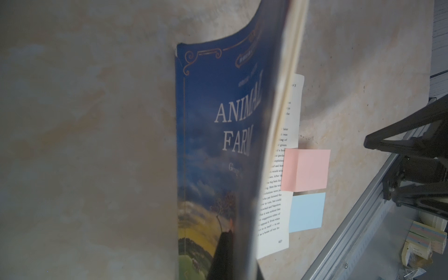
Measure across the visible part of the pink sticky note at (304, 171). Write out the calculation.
Physical span ~ 5.1 cm
Edges: (303, 191), (307, 149)
Span in pixels = sqrt((307 - 303)**2 + (191 - 149)**2) = 42 px
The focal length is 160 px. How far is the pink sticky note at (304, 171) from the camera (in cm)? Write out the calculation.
Distance = focal length * physical span / span in pixels = 160 * 5.1 / 42 = 19.4 cm
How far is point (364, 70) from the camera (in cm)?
26.7
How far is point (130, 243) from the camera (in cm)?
12.9
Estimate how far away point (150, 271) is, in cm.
14.0
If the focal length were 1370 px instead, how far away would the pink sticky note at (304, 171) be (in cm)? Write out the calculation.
Distance = focal length * physical span / span in pixels = 1370 * 5.1 / 42 = 166.4 cm
